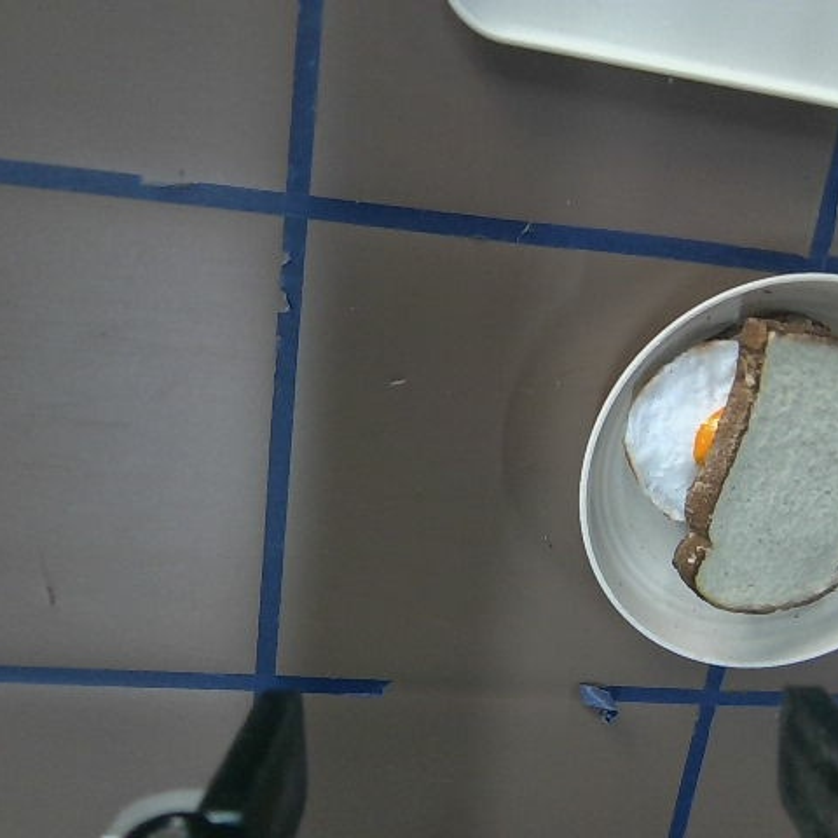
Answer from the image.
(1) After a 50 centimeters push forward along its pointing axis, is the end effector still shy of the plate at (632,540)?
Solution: nope
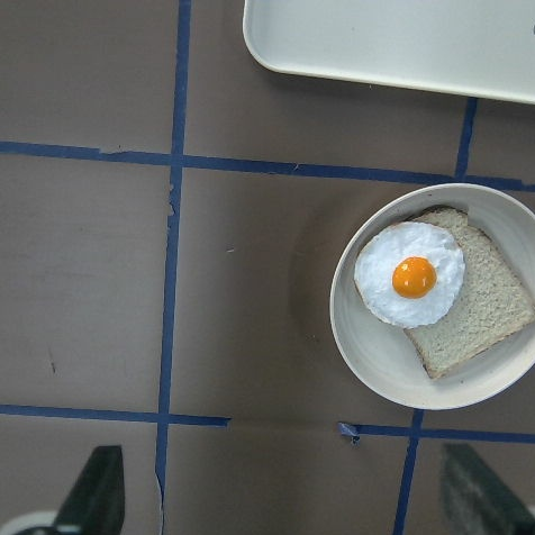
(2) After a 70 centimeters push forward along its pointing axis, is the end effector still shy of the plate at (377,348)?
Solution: nope
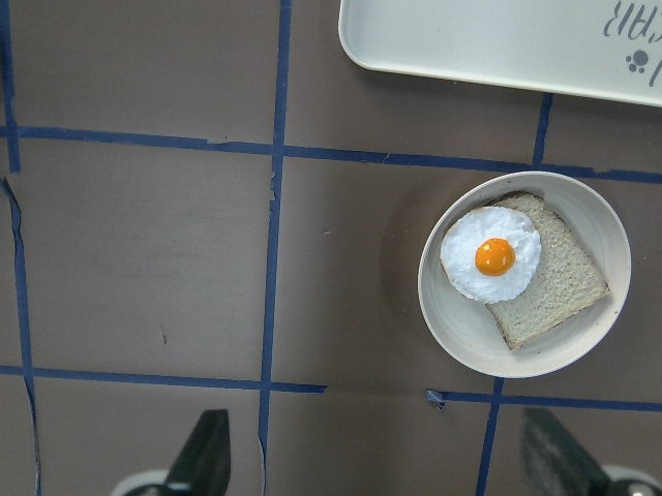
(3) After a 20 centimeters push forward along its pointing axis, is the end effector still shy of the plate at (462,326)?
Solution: yep
